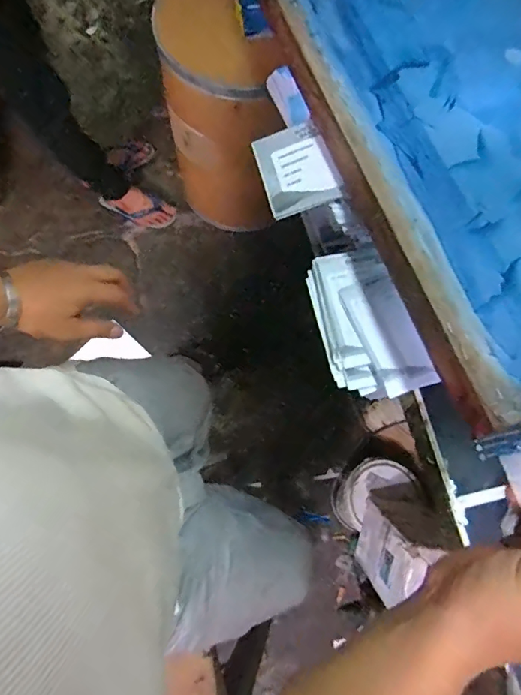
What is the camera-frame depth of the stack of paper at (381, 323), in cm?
46.6
